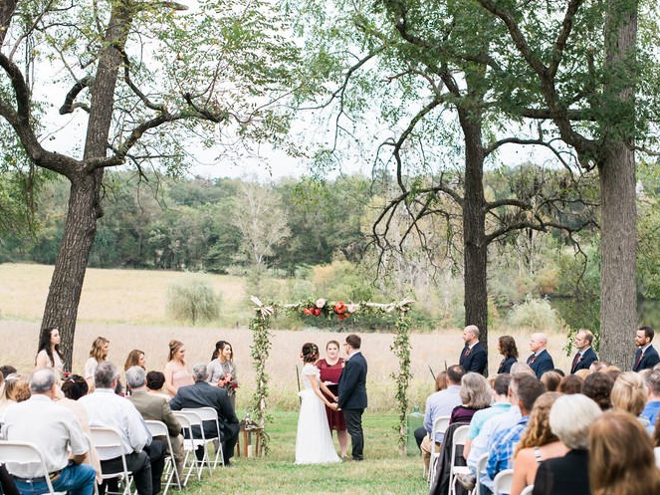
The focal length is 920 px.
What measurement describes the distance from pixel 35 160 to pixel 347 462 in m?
6.21

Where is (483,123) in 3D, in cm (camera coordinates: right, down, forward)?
(244, -198, 1473)

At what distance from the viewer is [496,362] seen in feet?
84.3

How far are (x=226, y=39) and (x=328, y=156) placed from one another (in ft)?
19.1

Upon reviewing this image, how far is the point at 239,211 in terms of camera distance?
2254 inches

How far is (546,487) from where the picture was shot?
4.49 m

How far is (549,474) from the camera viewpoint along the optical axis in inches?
176

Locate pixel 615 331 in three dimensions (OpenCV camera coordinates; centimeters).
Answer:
(376, 110, 1213)

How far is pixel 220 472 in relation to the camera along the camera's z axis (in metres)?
10.9

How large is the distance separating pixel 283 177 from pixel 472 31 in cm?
6080

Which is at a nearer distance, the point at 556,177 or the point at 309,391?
the point at 309,391

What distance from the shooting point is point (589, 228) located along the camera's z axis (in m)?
18.0

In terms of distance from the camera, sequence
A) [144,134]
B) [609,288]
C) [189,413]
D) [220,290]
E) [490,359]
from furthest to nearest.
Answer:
[220,290] → [490,359] → [144,134] → [609,288] → [189,413]

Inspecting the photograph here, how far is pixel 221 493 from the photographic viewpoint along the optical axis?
9.13 meters

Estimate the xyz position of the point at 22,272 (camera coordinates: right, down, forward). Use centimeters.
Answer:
(-1925, 156, 5755)

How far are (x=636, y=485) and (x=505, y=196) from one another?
21343 mm

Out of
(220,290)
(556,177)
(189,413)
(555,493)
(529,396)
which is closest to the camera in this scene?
(555,493)

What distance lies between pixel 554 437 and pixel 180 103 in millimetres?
9736

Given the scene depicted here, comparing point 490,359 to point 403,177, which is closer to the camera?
point 403,177

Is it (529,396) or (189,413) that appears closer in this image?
(529,396)

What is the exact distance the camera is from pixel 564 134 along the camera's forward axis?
1157cm

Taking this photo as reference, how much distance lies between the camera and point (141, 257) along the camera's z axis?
62.1m

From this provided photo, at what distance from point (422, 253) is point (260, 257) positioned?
1280 inches
